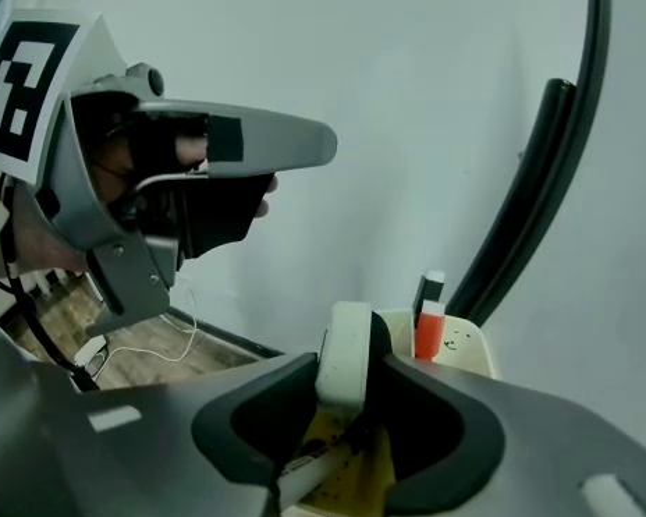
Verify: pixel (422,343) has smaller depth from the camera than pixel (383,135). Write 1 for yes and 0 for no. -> 1
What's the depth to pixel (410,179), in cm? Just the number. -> 45.1
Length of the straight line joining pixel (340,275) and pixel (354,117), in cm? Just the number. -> 44.6
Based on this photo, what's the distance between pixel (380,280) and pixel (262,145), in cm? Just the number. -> 58.3
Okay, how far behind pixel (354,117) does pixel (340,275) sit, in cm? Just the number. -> 24.2
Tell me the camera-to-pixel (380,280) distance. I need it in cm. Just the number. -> 62.5
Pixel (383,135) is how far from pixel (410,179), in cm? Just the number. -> 11.9
